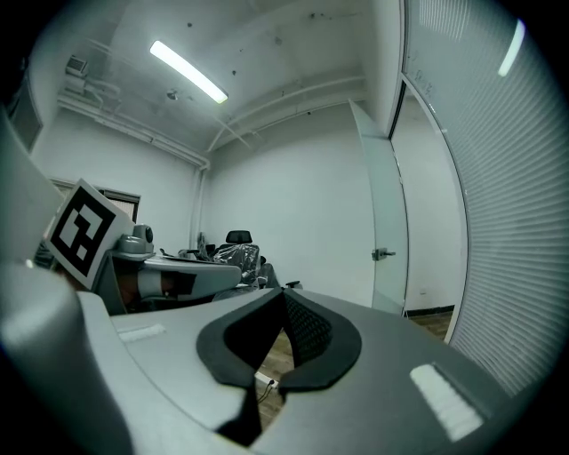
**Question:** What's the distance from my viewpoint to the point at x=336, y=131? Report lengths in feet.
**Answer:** 6 feet

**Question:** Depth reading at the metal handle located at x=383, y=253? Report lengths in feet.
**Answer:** 2 feet

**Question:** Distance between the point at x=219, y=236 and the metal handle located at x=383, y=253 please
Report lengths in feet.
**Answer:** 8 feet

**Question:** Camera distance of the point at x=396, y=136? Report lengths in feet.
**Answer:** 3 feet

